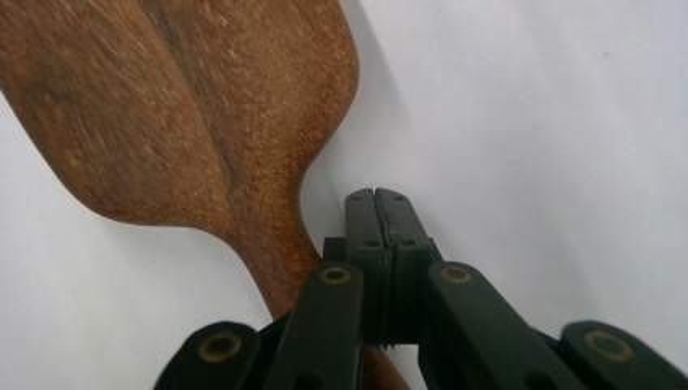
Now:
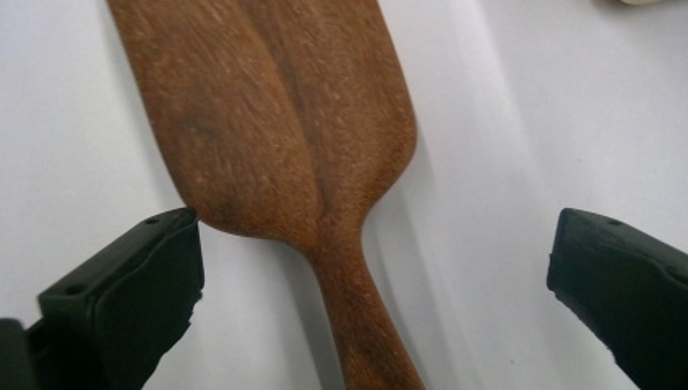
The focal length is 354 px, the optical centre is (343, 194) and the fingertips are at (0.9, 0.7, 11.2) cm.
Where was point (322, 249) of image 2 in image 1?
[242, 232]
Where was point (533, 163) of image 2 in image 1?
[539, 69]
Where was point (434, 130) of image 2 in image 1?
[394, 42]
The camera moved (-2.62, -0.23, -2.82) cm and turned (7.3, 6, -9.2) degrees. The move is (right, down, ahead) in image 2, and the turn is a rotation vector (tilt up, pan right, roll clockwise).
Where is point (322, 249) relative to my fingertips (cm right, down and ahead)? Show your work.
Same point in image 1: (242, 232)
Lens distortion: small
Without the rotation = (242, 232) rotated by (-7.3, -6, 9.2) degrees = (189, 260)
Parallax in x = 189 − 322 = -133 px
Pixels from centre = 189 − 343 = -154 px
Depth = (focal length × move right − pixels from centre × move ahead) ÷ parallax = (354 × (-2.62) − (-154) × (-2.82)) ÷ (-133) = (-927.48 − 434.28) ÷ (-133) = -1361.76 ÷ (-133) = 10.2 cm
Right of the camera = (x − centre x) × depth ÷ focal length = (322 − 343) × 10.2 ÷ 354 = -0.6 cm
Down from the camera = (y − centre y) × depth ÷ focal length = (249 − 194) × 10.2 ÷ 354 = 1.6 cm
From the fingertips = (right, down, depth) − fingertips = (-0.6, 1.6, 10.2) − (0.9, 0.7, 11.2) = (-1.5, 0.9, -1.0) cm
Between the fingers? yes
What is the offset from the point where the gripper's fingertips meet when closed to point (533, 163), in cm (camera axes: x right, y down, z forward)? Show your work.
Same point in image 1: (539, 69)
Lens distortion: small
Without the rotation = (539, 69) rotated by (-7.3, -6, 9.2) degrees = (501, 150)
Parallax in x = 501 − 533 = -32 px
Pixels from centre = 501 − 343 = 158 px
Depth = (focal length × move right − pixels from centre × move ahead) ÷ parallax = (354 × (-2.62) − 158 × (-2.82)) ÷ (-32) = (-927.48 − (-445.56)) ÷ (-32) = -481.92 ÷ (-32) = 15.1 cm
Right of the camera = (x − centre x) × depth ÷ focal length = (533 − 343) × 15.1 ÷ 354 = 8.1 cm
Down from the camera = (y − centre y) × depth ÷ focal length = (163 − 194) × 15.1 ÷ 354 = -1.3 cm
From the fingertips = (right, down, depth) − fingertips = (8.1, -1.3, 15.1) − (0.9, 0.7, 11.2) = (7.2, -2.0, 3.9) cm
Between the fingers? no
